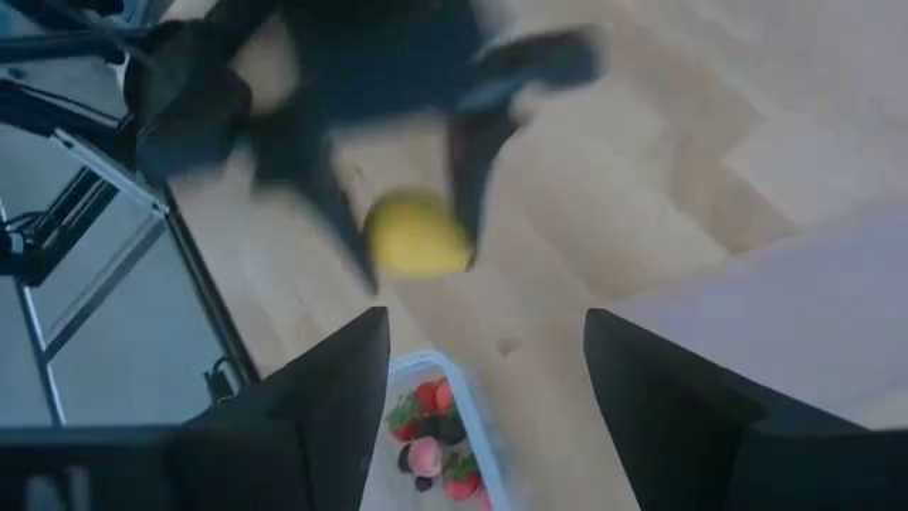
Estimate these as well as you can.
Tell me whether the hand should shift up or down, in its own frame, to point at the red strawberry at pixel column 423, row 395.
Down
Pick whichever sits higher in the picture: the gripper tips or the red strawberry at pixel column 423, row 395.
The gripper tips
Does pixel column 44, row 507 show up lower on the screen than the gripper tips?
Yes
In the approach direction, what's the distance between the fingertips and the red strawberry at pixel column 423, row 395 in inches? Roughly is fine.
Approx. 9 inches
